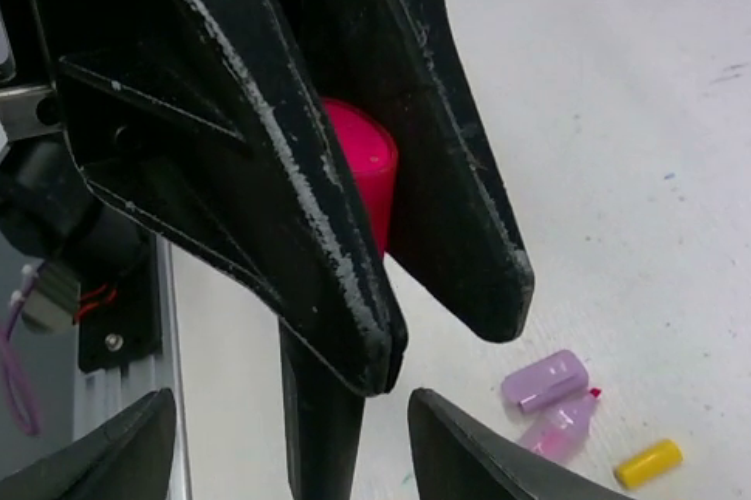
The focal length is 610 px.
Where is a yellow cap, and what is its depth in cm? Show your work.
Pixel: (648, 462)
Opposite edges: (619, 481), (678, 448)
Span in pixels = sqrt((678 - 619)**2 + (481 - 448)**2) = 68 px
Actual span ~ 3.3 cm
Depth = focal length * actual span / span in pixels = 610 * 3.3 / 68 = 29.6 cm
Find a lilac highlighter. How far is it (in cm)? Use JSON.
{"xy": [559, 424], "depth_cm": 31.8}
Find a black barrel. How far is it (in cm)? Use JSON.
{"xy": [324, 443], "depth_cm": 12.0}
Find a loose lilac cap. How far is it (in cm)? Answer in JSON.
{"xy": [544, 381], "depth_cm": 32.8}
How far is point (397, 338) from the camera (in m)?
0.075
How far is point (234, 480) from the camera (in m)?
0.386
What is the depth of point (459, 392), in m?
0.359
